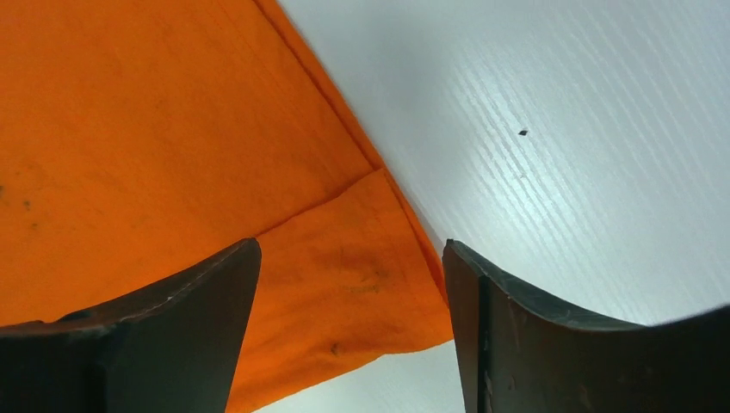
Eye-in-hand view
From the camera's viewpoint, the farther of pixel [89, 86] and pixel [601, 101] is pixel [89, 86].
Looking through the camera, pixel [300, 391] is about 24.0 centimetres away.
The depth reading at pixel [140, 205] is 21.6 centimetres.
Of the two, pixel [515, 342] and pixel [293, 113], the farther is pixel [293, 113].
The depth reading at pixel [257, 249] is 15.2 centimetres.
